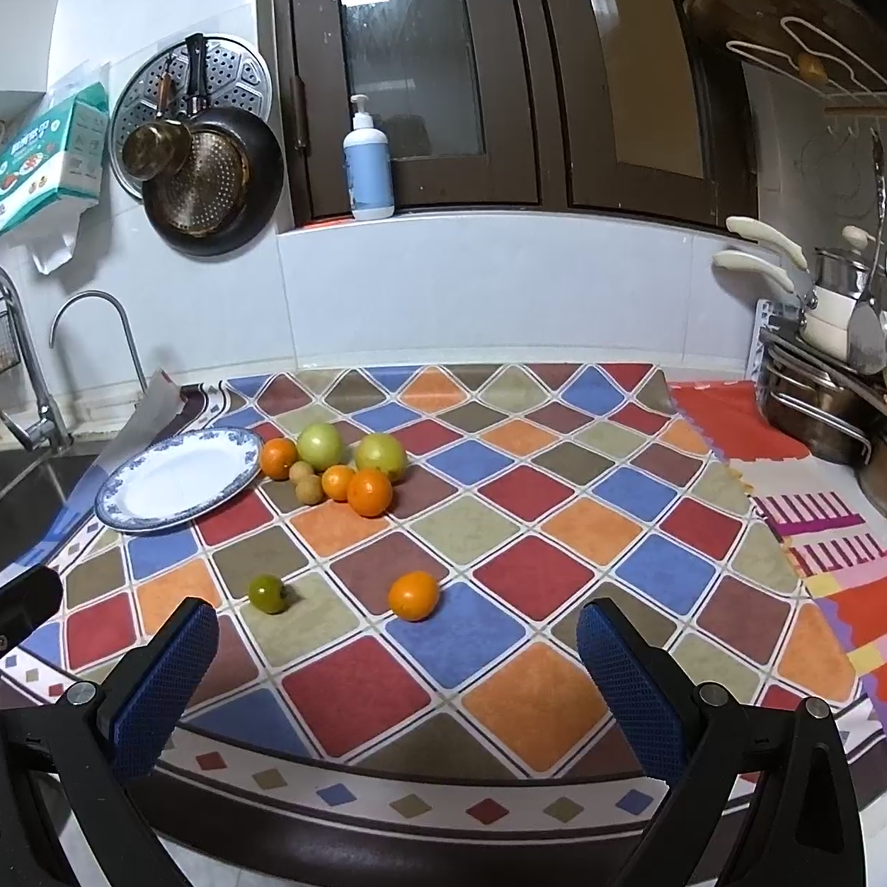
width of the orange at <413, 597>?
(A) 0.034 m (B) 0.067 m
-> (A)
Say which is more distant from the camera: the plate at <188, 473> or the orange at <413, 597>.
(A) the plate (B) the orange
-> (A)
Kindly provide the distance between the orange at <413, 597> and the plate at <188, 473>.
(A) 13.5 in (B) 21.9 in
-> (A)
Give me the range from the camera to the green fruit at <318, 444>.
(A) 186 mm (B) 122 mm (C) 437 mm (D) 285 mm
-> (C)
